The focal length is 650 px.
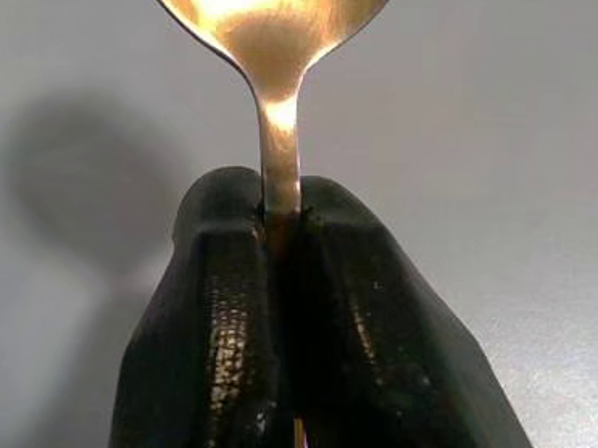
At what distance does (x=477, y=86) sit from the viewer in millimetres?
166

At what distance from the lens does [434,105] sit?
16.3 cm

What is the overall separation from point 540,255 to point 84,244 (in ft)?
0.330

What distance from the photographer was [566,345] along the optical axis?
14.6 cm

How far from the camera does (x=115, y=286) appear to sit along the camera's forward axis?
5.49 inches

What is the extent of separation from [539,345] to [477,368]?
0.274 ft

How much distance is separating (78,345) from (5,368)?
0.015 metres

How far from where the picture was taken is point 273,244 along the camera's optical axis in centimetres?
9.0

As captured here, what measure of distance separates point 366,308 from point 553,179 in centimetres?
10.6

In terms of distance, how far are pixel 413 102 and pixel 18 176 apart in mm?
97

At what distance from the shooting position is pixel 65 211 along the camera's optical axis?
145 millimetres

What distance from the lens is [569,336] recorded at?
14.6cm

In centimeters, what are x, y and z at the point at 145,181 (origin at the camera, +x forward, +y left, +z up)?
(14.9, 3.6, 1.0)

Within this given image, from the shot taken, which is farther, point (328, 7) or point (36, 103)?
point (36, 103)

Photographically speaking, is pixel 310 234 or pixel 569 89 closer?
pixel 310 234

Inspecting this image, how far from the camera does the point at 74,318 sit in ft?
0.445

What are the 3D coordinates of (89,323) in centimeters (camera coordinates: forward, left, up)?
(13.6, 4.4, -2.1)

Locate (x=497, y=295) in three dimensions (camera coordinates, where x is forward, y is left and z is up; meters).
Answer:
(0.148, -0.041, -0.015)

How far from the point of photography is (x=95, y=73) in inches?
6.30

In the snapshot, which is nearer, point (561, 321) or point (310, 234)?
point (310, 234)

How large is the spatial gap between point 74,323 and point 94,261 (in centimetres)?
1.4
